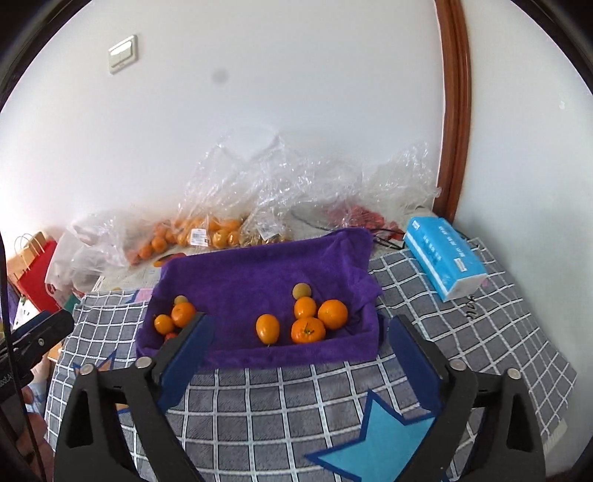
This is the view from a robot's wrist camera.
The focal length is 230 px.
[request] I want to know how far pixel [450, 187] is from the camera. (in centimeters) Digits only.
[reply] 51.8
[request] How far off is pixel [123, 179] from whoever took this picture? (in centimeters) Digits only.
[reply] 44.6
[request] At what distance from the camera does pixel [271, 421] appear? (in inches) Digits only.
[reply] 8.1
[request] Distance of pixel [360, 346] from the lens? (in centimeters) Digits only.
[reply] 25.1
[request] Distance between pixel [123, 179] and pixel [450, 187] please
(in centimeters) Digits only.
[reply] 88.6
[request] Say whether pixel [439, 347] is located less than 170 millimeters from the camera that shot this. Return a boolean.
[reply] false
